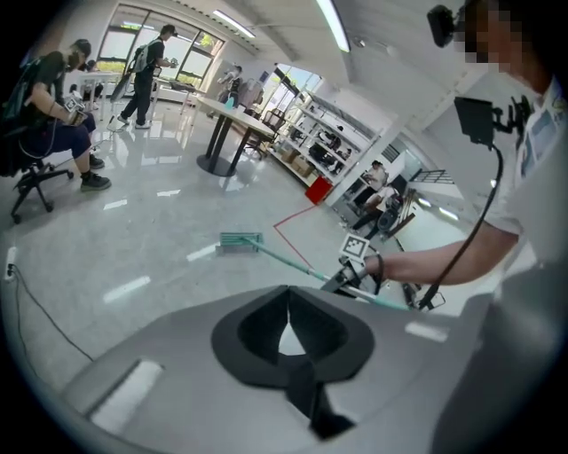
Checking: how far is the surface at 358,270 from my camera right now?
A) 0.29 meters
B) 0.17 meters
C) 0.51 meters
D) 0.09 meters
A) 0.29 meters
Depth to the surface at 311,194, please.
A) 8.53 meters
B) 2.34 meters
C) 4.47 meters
B) 2.34 meters
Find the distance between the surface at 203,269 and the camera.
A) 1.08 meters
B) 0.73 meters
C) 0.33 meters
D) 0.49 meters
B) 0.73 meters
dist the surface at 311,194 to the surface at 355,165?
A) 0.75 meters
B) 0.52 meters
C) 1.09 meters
C) 1.09 meters
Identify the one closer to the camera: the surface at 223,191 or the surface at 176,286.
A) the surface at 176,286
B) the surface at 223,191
A) the surface at 176,286
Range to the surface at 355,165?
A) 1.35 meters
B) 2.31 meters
B) 2.31 meters
